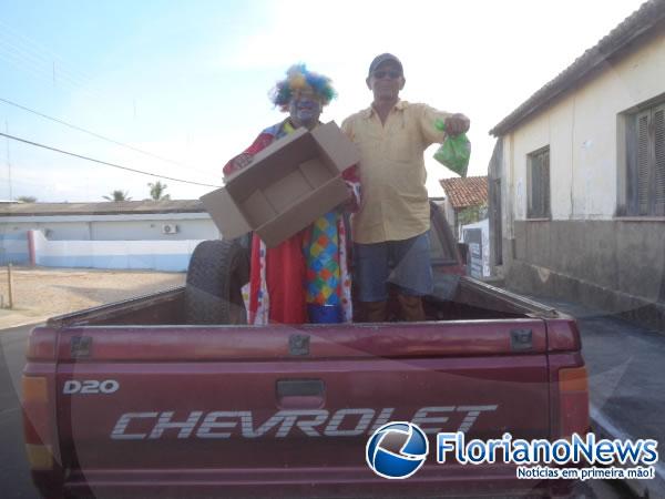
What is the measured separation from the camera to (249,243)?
3145 mm

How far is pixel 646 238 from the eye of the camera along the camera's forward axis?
7.23 meters

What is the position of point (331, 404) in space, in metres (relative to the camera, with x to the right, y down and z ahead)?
(0.00, 0.50, 1.88)

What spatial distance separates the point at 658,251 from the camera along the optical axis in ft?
22.6

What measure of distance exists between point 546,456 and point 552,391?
215 mm

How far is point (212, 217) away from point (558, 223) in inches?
384

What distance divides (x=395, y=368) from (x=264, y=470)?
559mm

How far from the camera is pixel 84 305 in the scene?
14.6m

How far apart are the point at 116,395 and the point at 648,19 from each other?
7.17m

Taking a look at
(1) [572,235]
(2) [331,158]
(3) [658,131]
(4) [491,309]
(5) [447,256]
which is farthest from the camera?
(1) [572,235]

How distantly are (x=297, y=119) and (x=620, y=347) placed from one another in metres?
4.92

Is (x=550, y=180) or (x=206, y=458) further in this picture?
(x=550, y=180)

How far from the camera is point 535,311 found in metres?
2.24

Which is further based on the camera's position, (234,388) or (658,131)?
(658,131)

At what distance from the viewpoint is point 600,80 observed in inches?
344

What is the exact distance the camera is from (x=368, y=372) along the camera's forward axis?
1.88 meters

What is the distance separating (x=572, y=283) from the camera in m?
9.98

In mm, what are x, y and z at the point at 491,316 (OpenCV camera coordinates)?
(837, 353, 3037)

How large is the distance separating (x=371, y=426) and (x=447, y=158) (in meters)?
1.54

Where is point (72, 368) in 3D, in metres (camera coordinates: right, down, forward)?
(-0.85, 0.39, 1.89)

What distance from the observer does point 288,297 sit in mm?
2676

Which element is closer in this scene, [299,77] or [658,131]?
[299,77]

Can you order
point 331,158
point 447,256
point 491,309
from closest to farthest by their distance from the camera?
point 331,158
point 491,309
point 447,256
